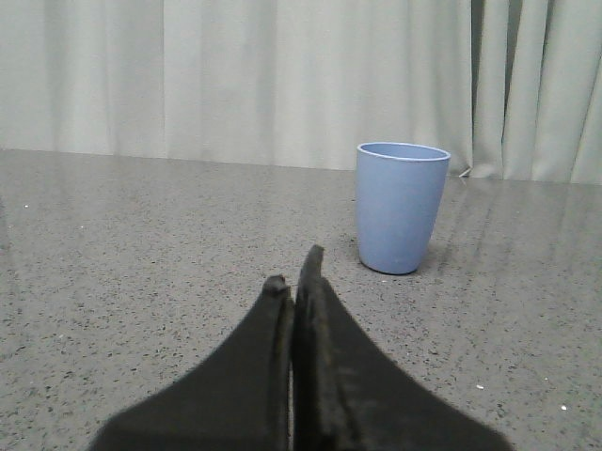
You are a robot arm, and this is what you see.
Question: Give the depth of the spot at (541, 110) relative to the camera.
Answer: 0.784 m

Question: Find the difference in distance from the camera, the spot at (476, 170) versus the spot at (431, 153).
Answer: 0.392 m

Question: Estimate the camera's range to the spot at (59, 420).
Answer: 0.224 m

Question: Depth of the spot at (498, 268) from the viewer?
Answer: 0.435 m

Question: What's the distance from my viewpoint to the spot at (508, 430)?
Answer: 0.236 m

